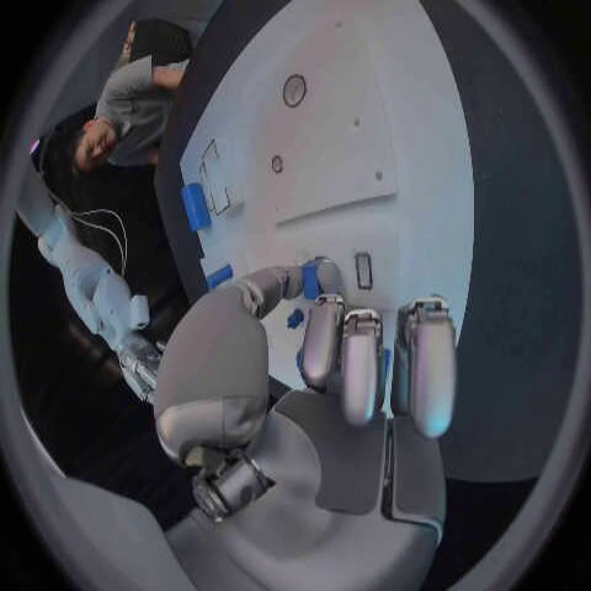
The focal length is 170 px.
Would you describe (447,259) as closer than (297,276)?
Yes

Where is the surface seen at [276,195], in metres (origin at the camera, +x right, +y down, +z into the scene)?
(-0.020, -0.073, 0.141)

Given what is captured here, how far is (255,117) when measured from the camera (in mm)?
122

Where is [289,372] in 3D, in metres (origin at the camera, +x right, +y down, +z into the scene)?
(-0.015, 0.105, 0.280)

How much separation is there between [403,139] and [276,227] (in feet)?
0.410

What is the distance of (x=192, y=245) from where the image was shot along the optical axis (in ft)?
1.155

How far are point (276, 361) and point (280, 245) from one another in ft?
0.598

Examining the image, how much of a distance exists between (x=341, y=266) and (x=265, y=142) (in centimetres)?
11.2

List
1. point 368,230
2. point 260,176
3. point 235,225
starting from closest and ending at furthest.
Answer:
1. point 368,230
2. point 260,176
3. point 235,225

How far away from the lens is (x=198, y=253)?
0.340 meters

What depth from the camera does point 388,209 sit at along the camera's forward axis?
98mm

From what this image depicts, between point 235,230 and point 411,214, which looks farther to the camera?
point 235,230

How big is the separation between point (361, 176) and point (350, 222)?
0.095ft

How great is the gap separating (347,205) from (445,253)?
7.4cm

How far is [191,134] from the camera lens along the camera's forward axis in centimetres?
20.3

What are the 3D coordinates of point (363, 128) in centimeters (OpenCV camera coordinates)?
(4.1, -8.4, 8.1)

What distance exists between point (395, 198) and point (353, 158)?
0.035 m

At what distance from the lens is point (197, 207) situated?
0.699 ft

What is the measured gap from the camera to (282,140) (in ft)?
0.379

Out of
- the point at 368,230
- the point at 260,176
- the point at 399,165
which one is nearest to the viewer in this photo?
the point at 399,165

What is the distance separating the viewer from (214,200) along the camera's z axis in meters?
0.182

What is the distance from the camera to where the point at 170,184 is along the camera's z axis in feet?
1.066

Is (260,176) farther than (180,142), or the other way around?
(180,142)
